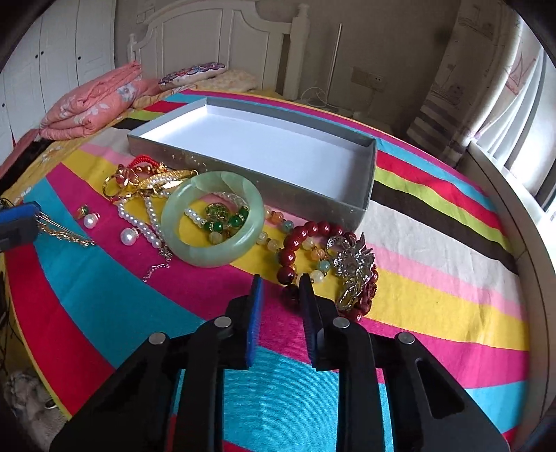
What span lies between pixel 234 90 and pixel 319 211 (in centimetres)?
96.5

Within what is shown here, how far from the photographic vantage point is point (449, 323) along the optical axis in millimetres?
126

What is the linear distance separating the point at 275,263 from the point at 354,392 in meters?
0.111

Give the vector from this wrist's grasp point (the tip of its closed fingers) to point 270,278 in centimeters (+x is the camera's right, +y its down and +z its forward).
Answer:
(-0.7, -0.4, 1.4)

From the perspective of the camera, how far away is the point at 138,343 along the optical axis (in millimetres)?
99

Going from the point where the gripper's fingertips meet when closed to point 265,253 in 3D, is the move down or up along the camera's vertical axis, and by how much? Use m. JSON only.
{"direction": "up", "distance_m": 0.019}

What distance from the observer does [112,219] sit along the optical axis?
0.515ft

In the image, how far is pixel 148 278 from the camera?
129 millimetres

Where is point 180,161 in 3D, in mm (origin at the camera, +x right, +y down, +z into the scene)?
(-100, -69, 192)

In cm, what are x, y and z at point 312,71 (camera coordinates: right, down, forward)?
(16.9, -81.4, 87.5)

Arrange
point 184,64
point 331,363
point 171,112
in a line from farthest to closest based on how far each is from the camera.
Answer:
point 184,64
point 171,112
point 331,363

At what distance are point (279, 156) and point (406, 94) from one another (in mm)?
997

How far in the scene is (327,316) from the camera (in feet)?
0.275

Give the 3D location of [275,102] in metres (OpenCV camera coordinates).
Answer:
(-0.008, -0.271, 0.401)

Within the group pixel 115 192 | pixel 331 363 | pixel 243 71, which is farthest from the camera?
pixel 243 71

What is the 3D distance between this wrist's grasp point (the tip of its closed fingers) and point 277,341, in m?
0.033

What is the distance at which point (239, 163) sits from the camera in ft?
0.732

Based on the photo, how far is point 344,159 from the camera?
260 millimetres

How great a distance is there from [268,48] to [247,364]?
4.146ft

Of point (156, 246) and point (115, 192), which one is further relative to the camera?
point (115, 192)

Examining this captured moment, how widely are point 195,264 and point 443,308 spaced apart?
0.201 meters

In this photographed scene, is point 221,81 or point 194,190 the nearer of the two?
point 194,190

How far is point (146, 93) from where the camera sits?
85.7 cm

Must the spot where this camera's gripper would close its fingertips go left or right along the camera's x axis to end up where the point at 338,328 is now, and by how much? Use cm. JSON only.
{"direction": "right", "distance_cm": 2.1}

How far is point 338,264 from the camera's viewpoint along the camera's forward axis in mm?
151

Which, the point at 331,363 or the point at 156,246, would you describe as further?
the point at 156,246

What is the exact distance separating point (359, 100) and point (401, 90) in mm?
233
